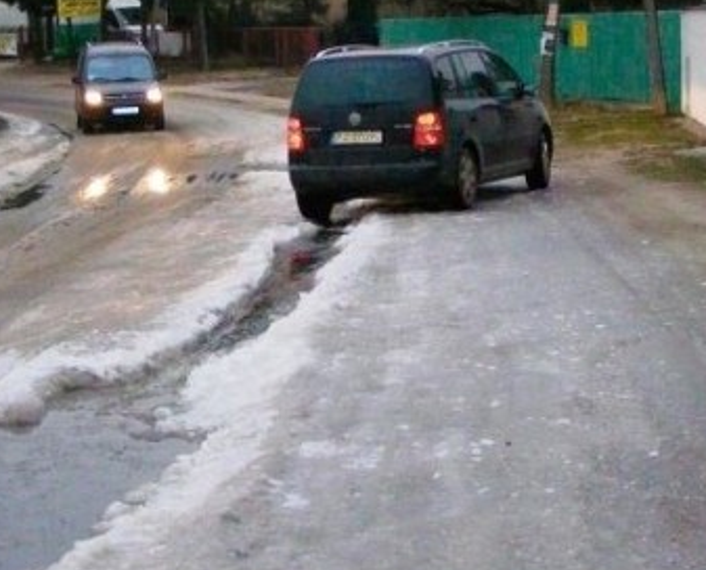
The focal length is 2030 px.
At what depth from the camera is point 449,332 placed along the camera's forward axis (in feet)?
37.5

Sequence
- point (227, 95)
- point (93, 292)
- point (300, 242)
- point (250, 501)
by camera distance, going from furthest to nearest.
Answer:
point (227, 95) > point (300, 242) > point (93, 292) > point (250, 501)

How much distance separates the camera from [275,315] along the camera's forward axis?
12559 mm

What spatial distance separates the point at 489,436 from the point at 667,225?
8.54 m

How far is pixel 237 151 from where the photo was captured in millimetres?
30763

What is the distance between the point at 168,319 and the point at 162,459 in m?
3.58

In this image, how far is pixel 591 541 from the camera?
7.00 meters

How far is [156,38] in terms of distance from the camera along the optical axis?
236 ft

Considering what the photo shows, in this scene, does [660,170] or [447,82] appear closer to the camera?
[447,82]

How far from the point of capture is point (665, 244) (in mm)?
15436

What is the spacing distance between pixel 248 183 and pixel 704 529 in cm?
1754

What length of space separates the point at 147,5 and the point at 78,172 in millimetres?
47320

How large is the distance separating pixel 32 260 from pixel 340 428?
866cm

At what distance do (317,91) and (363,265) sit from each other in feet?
14.6

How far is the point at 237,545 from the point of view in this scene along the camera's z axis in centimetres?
696

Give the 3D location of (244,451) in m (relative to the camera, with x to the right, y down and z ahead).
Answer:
(-0.45, 0.69, 8.38)

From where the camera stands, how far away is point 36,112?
4863 centimetres

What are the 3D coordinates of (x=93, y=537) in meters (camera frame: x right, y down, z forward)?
(-0.94, 0.91, 7.31)

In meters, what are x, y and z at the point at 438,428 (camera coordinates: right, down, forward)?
(0.37, 0.63, 8.83)

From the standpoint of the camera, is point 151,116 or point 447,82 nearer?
point 447,82

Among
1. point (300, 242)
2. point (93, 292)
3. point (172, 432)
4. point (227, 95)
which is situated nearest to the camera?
point (172, 432)

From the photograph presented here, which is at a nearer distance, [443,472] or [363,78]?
[443,472]

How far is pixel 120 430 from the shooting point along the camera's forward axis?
364 inches
